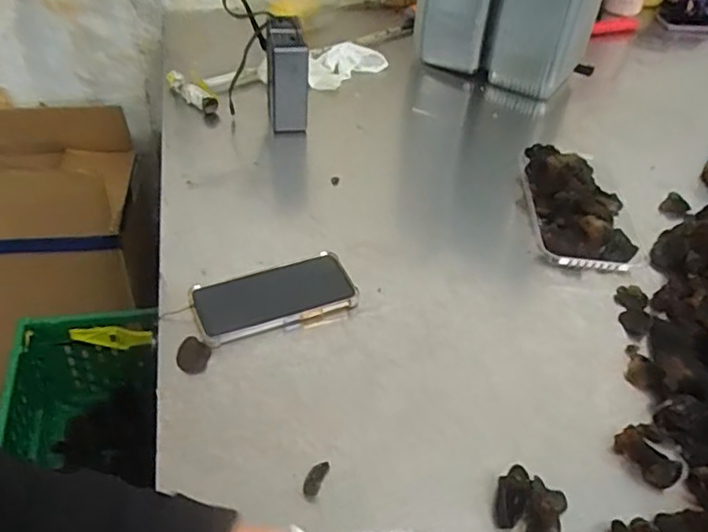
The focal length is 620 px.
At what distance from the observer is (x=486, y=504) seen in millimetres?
509

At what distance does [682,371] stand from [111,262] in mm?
1011

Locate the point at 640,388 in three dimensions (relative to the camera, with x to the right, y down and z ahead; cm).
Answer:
(28.0, 12.0, 61.1)

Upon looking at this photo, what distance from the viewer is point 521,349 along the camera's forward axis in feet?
2.067

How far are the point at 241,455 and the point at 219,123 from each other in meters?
0.585

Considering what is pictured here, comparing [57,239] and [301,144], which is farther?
[57,239]

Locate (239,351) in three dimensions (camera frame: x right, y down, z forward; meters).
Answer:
(-0.113, 0.085, 0.619)

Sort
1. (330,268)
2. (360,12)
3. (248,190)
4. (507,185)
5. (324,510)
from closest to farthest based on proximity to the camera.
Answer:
(324,510) → (330,268) → (248,190) → (507,185) → (360,12)

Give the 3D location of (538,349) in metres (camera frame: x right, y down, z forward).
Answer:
(0.187, 0.085, 0.632)

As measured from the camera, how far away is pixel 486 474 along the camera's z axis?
0.527 m

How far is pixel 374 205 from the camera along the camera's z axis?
2.692 ft

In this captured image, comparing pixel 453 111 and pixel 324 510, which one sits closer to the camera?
pixel 324 510

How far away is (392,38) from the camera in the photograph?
118.0 cm

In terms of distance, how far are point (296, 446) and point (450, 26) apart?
2.658 feet

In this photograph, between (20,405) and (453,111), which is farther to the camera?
(453,111)

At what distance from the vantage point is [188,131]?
3.112ft

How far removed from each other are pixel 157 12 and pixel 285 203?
70.1cm

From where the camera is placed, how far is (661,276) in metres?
0.726

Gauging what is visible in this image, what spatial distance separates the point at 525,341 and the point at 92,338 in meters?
0.657

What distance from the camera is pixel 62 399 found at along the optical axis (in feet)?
3.322

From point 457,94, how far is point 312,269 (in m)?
0.594

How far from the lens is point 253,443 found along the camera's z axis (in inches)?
21.18

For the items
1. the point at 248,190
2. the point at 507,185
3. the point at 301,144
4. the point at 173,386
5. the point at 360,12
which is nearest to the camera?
the point at 173,386
